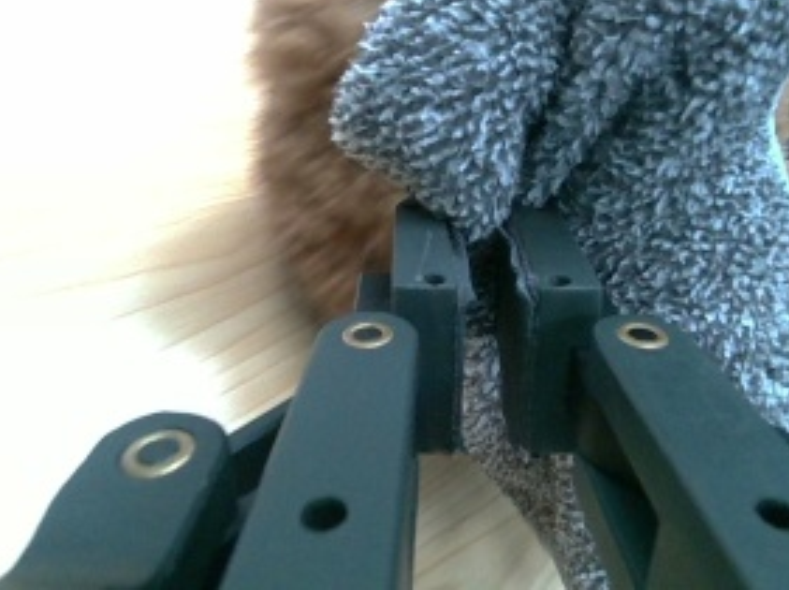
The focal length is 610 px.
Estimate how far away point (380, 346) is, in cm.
7.4
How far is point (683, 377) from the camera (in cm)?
6.9
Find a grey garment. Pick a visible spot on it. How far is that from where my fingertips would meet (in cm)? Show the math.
Where the fingertips would meet: pixel (484, 293), depth ≈ 11.4 cm
Grey garment: pixel (588, 43), depth ≈ 9.5 cm
Forward = object depth − fingertip depth = 9.5 − 11.4 = -1.9 cm
Right of the fingertips ≈ 1.5 cm
Down from the fingertips ≈ -4.0 cm
Total distance = √(forward² + right² + down²) = √((-1.9)² + 1.5² + (-4.0)²) = 4.7 cm
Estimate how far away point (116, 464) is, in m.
0.059
